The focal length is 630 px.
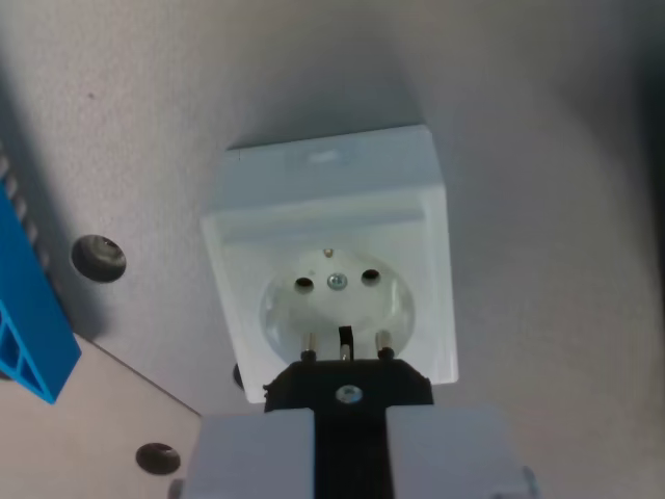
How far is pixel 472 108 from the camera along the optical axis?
18.6 centimetres

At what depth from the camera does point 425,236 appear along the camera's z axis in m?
0.152

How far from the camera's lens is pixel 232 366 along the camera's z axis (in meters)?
0.230

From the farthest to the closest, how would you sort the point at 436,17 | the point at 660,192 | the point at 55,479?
the point at 55,479
the point at 660,192
the point at 436,17

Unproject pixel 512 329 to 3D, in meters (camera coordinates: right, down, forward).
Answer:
(0.064, 0.026, 0.221)

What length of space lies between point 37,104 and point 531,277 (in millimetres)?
159

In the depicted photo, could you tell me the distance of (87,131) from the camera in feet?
0.625

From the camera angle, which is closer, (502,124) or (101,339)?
(502,124)

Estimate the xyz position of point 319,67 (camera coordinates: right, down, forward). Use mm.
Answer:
(-2, -52, 181)

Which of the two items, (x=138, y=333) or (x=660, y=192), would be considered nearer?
(x=660, y=192)

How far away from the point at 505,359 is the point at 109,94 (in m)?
0.155

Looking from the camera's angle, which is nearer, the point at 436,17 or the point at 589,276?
the point at 436,17

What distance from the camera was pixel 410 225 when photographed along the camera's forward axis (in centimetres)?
15.1

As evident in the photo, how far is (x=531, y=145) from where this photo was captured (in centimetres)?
19.1

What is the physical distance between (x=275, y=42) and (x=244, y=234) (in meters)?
0.059

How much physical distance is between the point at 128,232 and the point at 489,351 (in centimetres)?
12.8

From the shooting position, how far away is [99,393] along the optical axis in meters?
0.236

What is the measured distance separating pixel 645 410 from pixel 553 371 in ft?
0.132

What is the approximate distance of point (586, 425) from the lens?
240mm

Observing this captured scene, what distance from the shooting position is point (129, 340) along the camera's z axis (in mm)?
225

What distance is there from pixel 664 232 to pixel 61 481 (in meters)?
0.239

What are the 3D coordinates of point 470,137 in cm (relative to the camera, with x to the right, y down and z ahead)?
(4.2, -3.4, 19.0)

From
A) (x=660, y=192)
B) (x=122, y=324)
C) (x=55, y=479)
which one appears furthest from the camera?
(x=55, y=479)
